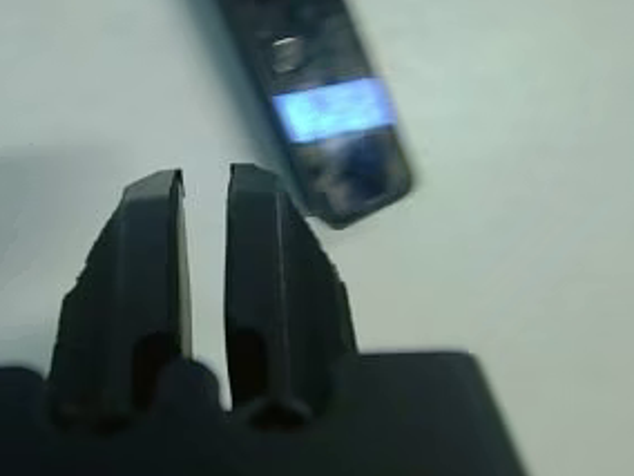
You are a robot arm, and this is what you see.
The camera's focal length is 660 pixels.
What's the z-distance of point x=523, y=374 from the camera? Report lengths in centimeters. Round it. Approximately 22cm.
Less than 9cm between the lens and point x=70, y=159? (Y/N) N.
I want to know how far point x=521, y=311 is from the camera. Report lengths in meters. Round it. Approximately 0.21m.
